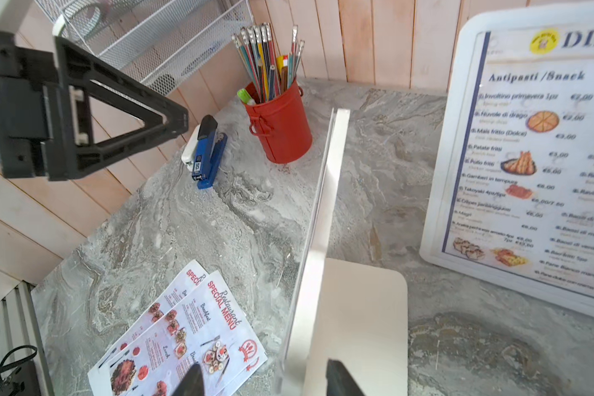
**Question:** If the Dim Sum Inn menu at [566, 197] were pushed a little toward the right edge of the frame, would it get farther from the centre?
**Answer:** Yes.

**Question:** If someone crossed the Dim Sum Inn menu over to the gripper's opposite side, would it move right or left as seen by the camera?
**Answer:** Left.

